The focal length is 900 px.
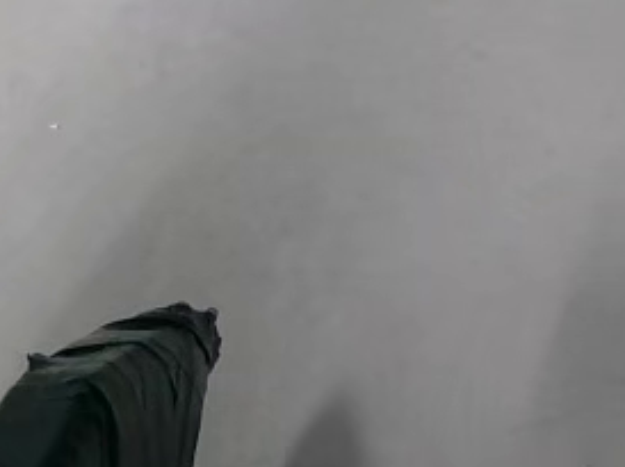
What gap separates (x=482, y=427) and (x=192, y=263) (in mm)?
55

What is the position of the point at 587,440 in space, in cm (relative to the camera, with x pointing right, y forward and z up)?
(3.8, 12.0, -2.9)

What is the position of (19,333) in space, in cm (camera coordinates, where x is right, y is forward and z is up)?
(-4.4, 14.2, -1.5)

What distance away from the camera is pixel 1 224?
15.9cm

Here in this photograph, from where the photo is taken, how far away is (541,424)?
4.81 inches

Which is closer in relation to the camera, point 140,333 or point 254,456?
point 140,333

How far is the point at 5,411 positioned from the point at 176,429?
22mm

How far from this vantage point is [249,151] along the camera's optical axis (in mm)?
166

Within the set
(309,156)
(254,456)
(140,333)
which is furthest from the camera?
(309,156)

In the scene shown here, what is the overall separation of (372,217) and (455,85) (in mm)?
39

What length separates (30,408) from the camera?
0.072 meters

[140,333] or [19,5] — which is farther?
[19,5]

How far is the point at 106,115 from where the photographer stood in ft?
0.578

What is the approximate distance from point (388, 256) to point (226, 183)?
0.109 feet

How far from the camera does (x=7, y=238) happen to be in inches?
6.15

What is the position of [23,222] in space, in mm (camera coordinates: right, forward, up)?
(-48, 159, 2)

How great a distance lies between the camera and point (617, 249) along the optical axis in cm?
14.3

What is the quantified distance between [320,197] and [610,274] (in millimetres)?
51

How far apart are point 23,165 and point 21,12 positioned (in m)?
0.050

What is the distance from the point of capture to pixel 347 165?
161 mm

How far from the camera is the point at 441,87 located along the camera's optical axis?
0.572ft

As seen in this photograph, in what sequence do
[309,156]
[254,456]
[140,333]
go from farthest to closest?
[309,156]
[254,456]
[140,333]

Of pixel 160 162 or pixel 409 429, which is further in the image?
pixel 160 162
